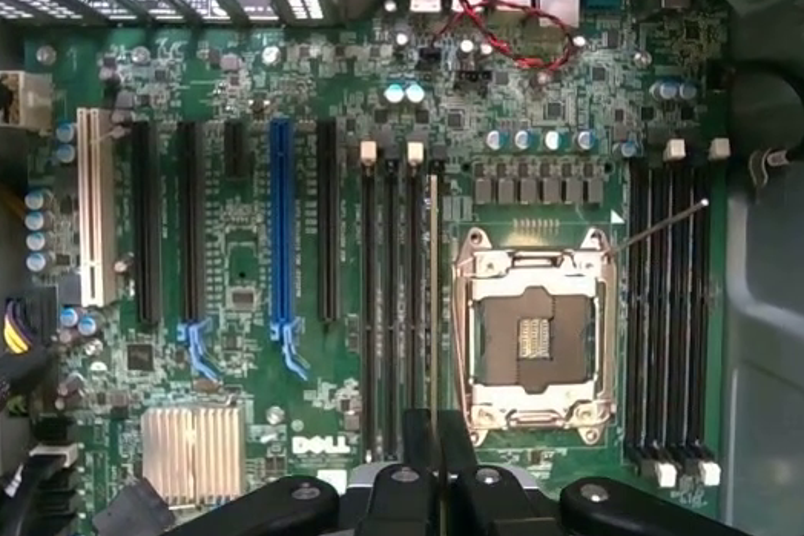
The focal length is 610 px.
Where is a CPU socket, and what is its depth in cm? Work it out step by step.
Pixel: (537, 340)
Endpoints: (534, 251), (534, 427)
Size in the image = 427 - 251 = 176 px
Real size ≈ 8.3 cm
Distance from the camera = focal length × real size / size in the image = 610 × 8.3 / 176 = 28.8 cm
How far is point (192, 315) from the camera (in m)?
0.272
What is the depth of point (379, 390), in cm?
28.0
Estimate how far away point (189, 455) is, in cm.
27.4
